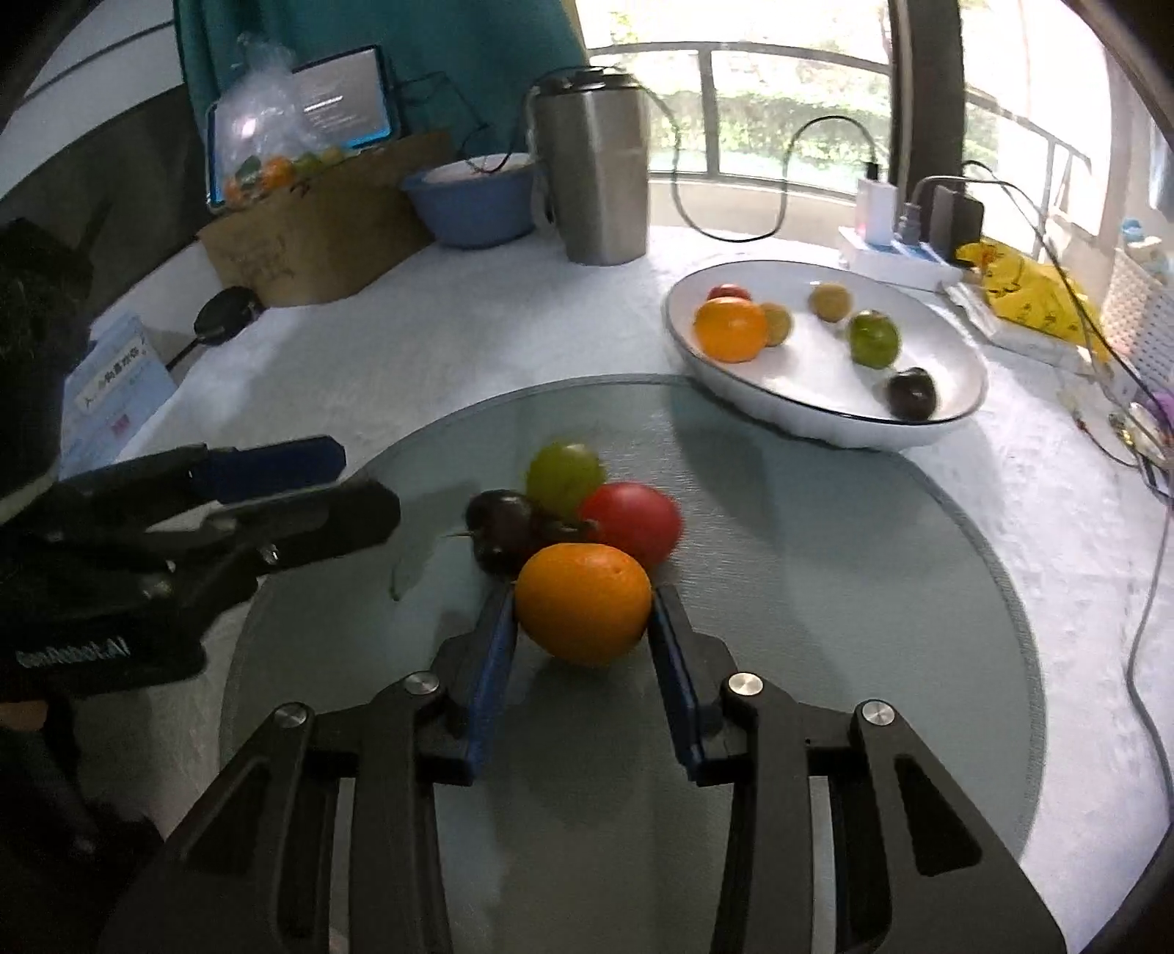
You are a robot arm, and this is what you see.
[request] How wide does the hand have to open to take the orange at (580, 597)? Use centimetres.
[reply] 3.4
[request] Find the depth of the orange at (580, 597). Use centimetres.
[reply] 10.4
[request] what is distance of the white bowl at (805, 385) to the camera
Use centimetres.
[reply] 19.7
